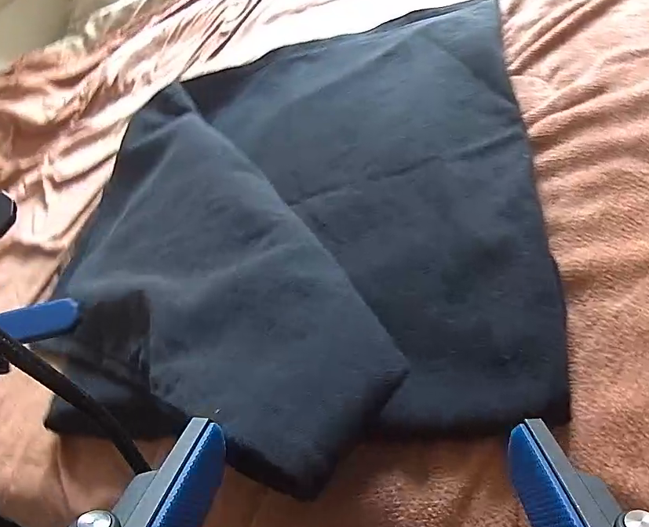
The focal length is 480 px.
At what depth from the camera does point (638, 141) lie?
0.18 metres

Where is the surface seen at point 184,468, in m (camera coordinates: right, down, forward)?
(-0.029, 0.041, 0.092)

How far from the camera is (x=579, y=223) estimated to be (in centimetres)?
17.3

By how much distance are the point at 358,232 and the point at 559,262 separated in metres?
0.09

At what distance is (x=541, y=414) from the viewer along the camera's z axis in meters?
0.13

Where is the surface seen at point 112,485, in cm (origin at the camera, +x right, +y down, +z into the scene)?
(-10.4, 10.4, 20.7)

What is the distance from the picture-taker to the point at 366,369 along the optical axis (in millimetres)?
155

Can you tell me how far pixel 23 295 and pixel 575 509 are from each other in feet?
1.65

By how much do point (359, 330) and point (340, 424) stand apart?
3.3cm

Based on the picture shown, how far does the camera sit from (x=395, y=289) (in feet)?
0.61

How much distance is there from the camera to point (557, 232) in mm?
176

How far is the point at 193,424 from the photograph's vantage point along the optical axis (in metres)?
0.11

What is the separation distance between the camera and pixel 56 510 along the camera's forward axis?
222 millimetres

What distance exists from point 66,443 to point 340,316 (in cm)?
19.2

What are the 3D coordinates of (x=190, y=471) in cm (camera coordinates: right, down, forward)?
(-2.8, 4.1, 9.2)

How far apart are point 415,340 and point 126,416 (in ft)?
0.45

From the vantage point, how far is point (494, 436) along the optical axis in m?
0.14
